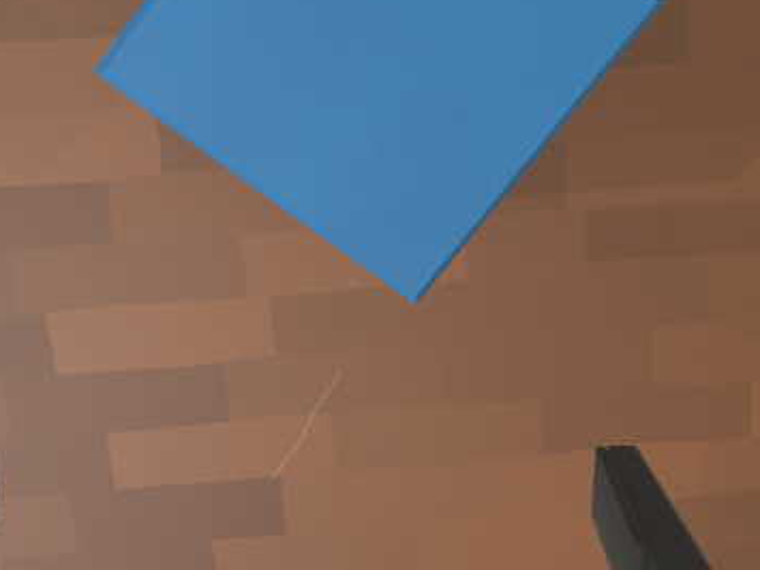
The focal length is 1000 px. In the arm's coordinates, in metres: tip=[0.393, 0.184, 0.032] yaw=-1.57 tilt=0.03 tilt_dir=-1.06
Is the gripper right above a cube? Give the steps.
Cube: at (380, 28)
Going straight down, the gripper lands at: (316, 267)
Error right in the picture: about 0.011 m
Error up in the picture: about 0.055 m
Picture right, in the arm's axes = (cos(yaw), sin(yaw)) = (cos(-1.57), sin(-1.57)) = (0.001, -1.000)
Picture up, in the arm's axes = (-sin(yaw), cos(yaw)) = (1.000, 0.001)
Move = error right * picture right + error up * picture up = 0.011 * (0.001, -1.000) + 0.055 * (1.000, 0.001) = (0.055, -0.011) m
Target = tip + move = (0.393, 0.184) + (0.055, -0.011) = (0.448, 0.173) m
Length of the move = sqrt(0.055^2 + (-0.011)^2) = 0.056 m
Lined up (within 0.02 m)? 0.056 >= 0.02, so no
